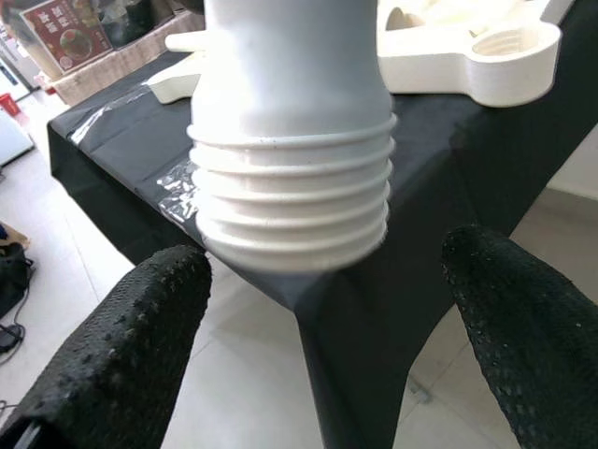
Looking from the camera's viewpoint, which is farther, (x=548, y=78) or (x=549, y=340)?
(x=548, y=78)

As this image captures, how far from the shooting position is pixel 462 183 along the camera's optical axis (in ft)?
0.872

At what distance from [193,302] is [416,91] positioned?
0.987 ft

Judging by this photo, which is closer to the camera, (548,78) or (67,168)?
(548,78)

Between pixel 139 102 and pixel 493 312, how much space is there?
67.9 centimetres

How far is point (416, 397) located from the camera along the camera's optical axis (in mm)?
790

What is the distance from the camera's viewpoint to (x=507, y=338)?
0.239 ft

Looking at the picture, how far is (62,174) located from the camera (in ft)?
2.601

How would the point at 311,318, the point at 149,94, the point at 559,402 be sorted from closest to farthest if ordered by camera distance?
the point at 559,402 → the point at 311,318 → the point at 149,94

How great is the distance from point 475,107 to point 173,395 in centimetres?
28.9

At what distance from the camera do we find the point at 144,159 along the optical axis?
0.440m

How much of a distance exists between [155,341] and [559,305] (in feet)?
0.232

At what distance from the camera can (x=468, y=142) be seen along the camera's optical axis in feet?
0.863

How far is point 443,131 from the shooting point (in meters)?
0.276

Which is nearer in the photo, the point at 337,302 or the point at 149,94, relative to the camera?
the point at 337,302

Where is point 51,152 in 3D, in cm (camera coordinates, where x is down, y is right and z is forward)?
(-14.1, -50.3, 76.2)

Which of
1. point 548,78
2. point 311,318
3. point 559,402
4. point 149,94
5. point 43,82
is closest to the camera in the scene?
point 559,402

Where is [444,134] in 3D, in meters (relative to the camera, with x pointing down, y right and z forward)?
(-0.064, 0.102, 0.274)

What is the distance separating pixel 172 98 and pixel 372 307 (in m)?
0.492

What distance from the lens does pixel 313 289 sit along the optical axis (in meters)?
0.201

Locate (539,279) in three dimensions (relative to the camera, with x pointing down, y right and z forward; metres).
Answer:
(0.010, 0.044, 0.070)

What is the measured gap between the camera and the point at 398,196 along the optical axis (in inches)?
9.25

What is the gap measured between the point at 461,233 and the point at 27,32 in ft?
4.627
